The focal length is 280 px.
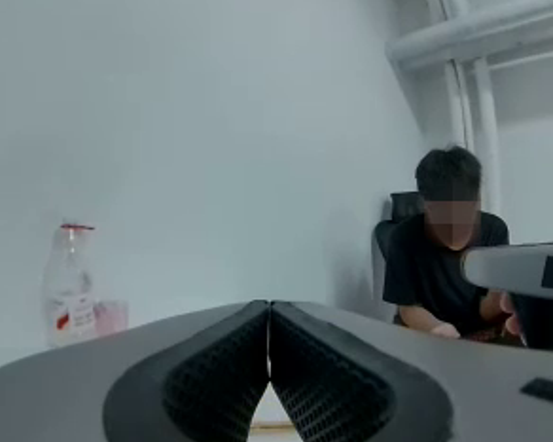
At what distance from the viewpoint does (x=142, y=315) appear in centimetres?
70.5

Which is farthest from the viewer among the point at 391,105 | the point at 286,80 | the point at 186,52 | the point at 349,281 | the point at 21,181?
the point at 391,105

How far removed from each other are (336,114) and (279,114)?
37.7 cm

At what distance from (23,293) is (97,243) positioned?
20.0 cm

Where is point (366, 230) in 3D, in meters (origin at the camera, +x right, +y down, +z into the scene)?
(0.460, 0.056, 1.451)

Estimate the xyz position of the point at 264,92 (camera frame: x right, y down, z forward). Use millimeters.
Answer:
(-42, -453, 938)

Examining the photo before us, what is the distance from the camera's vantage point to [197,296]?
0.82 meters

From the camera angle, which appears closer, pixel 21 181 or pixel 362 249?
pixel 21 181

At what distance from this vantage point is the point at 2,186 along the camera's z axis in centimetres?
45.4

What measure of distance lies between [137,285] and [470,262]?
713 mm

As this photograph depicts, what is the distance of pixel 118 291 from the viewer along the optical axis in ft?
2.15

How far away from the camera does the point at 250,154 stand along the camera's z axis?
917 mm

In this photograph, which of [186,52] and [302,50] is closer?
[186,52]

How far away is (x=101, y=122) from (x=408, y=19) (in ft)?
7.62

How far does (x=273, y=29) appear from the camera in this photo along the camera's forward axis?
3.110 feet

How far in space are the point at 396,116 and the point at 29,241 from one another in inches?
75.84

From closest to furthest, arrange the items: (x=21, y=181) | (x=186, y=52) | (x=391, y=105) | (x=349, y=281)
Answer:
1. (x=21, y=181)
2. (x=186, y=52)
3. (x=349, y=281)
4. (x=391, y=105)

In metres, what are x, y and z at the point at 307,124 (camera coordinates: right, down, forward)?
(0.129, -0.388, 1.106)

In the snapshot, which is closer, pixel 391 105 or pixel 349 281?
pixel 349 281

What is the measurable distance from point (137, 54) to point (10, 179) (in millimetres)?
441

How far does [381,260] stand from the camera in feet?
4.99

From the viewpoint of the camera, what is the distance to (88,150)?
22.63 inches

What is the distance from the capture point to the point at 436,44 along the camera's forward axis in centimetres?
143.6
